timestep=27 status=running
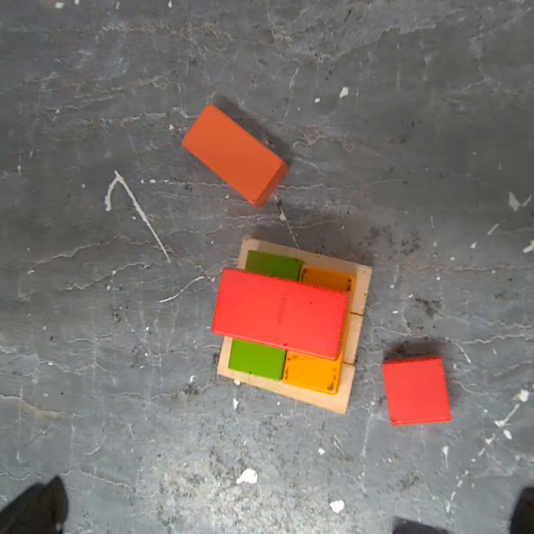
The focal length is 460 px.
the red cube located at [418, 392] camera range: 9.2 in
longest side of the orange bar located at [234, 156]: 2.5 in
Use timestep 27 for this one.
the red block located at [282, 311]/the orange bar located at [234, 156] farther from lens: The orange bar
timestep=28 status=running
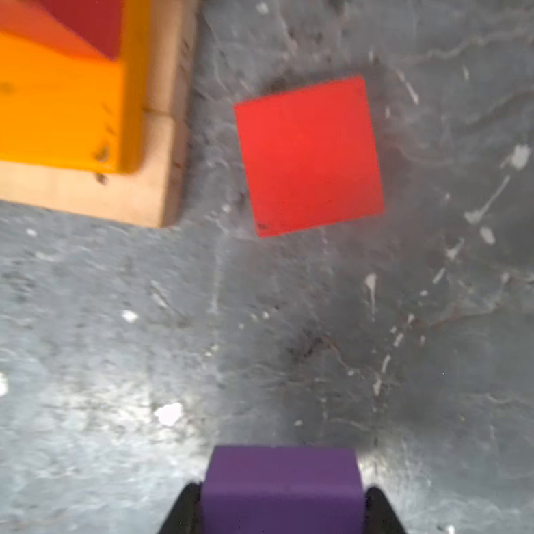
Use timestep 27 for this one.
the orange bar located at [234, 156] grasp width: 1.1 in
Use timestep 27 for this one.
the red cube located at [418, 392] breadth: 1.2 in
